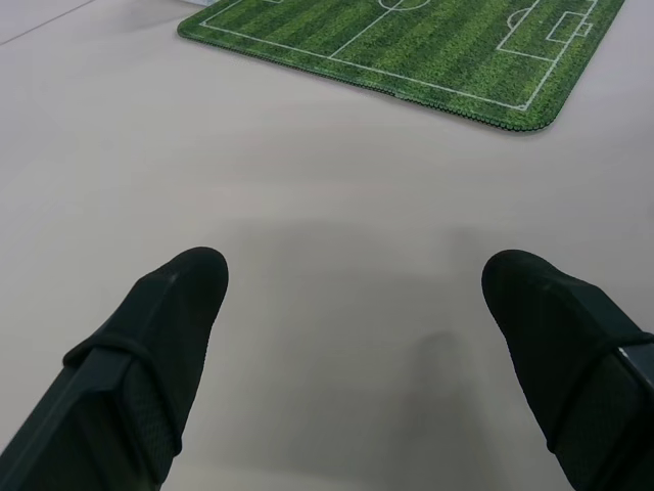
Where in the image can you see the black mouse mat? not found
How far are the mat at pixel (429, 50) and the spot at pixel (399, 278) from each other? ~16.2cm
